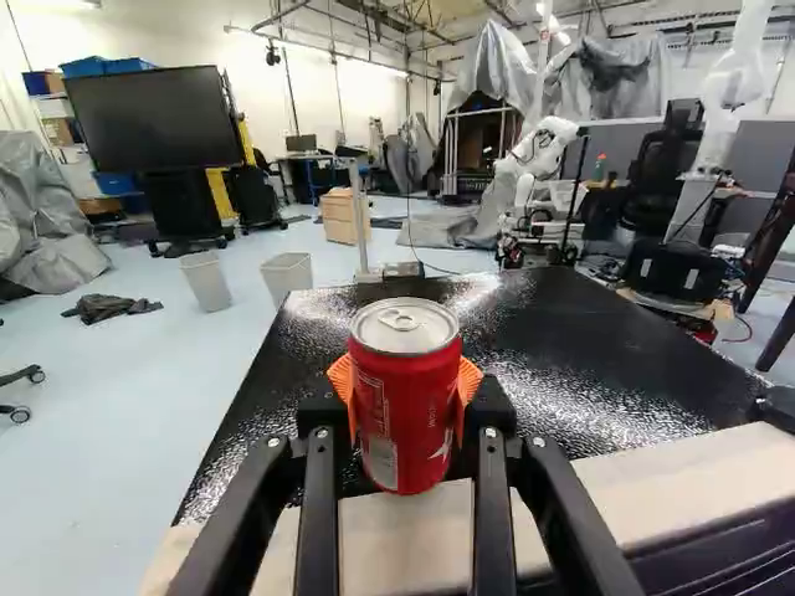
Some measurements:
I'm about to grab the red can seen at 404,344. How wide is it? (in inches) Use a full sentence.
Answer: The physical width of the red can seen at 404,344 comes out to 2.0in.
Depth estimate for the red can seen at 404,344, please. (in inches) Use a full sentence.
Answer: Relative to the camera, the red can seen at 404,344 sits at a depth of 5.4in.
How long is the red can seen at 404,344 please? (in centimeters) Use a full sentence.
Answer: Lengthwise, the red can seen at 404,344 comes in at around 11.3cm.
